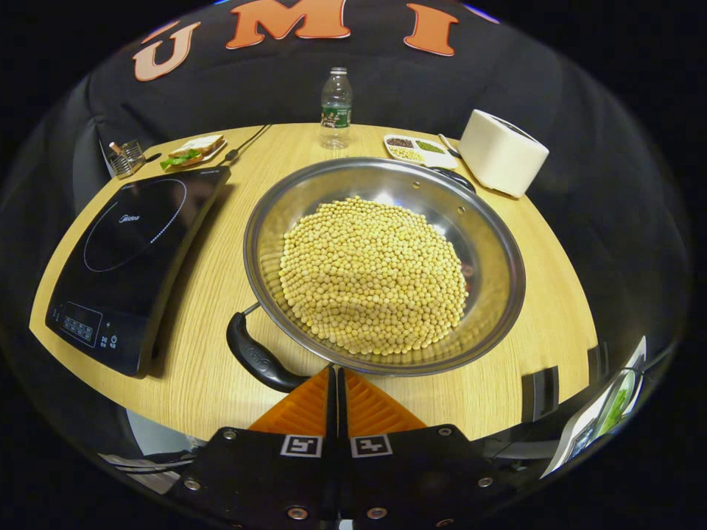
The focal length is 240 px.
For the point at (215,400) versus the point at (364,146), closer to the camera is the point at (215,400).
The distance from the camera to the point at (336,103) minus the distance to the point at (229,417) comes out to 195 millimetres.
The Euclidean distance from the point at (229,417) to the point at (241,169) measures 433 millimetres.
